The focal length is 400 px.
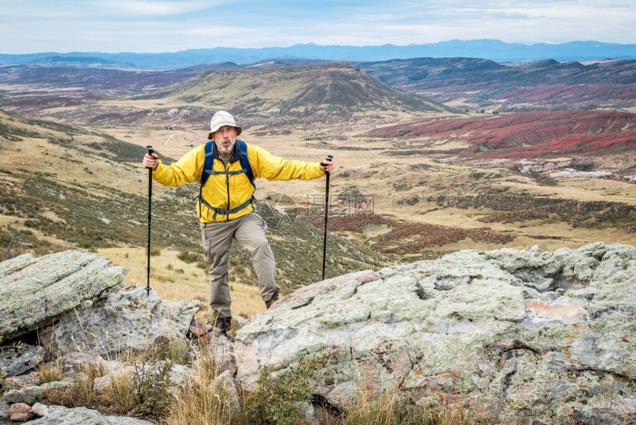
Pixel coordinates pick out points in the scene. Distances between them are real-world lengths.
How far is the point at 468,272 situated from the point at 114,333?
204 inches

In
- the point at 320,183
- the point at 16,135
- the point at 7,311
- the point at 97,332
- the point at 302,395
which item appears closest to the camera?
the point at 302,395

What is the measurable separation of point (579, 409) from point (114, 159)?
5904cm

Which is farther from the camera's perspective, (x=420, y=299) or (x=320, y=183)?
(x=320, y=183)

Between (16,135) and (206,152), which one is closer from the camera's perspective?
(206,152)

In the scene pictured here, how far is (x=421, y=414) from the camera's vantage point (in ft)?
12.5

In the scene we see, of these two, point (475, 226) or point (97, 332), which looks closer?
point (97, 332)

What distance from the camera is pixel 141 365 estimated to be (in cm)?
442

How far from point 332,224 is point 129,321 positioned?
4251cm

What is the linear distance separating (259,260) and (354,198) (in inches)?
2119

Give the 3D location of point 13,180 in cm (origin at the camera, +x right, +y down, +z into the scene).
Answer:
(-1906, -201, 2477)

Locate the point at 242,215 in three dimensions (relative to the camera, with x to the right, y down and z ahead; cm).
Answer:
(-125, 5, 654)

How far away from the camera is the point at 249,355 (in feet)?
15.7

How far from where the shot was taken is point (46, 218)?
18797 mm

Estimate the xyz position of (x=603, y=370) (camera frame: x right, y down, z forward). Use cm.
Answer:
(270, 149, 374)

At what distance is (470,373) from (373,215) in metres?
48.0

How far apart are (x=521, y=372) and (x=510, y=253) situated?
11.6 ft

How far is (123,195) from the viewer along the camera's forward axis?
1337 inches

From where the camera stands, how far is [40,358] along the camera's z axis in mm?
4562

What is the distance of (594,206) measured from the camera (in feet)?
149

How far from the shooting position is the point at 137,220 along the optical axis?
26.1 metres

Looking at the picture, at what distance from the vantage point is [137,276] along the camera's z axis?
10922 millimetres

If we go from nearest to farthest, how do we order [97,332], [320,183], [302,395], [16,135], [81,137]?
[302,395]
[97,332]
[16,135]
[81,137]
[320,183]
